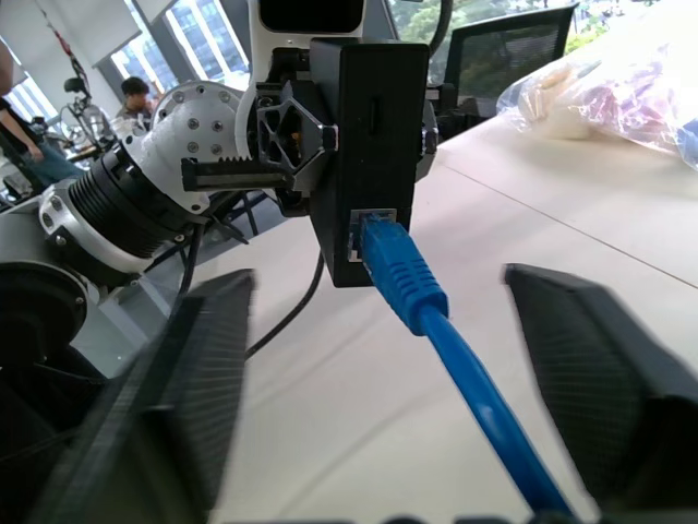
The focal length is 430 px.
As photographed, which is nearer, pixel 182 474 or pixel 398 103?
pixel 182 474

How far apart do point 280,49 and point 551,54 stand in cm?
101.5

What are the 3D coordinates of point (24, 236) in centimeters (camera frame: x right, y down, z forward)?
(-16.7, -1.3, 22.3)

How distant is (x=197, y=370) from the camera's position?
0.214 feet

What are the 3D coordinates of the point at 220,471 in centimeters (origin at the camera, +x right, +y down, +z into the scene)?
(-2.1, 3.6, 7.2)

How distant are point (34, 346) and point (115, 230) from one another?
0.236ft

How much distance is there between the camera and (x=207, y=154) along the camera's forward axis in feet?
0.731

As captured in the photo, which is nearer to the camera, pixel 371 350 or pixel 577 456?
pixel 577 456

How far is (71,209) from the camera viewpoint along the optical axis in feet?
0.744

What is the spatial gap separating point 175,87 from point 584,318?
21.1cm

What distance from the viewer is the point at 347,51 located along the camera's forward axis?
0.104 meters

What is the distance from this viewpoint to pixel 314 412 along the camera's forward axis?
0.292 meters

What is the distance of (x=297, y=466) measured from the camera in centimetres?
26.1

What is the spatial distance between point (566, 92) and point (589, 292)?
46.8 centimetres

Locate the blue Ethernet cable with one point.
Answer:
(421, 297)

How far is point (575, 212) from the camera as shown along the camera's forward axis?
0.369 metres

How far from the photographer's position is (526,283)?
9.6cm
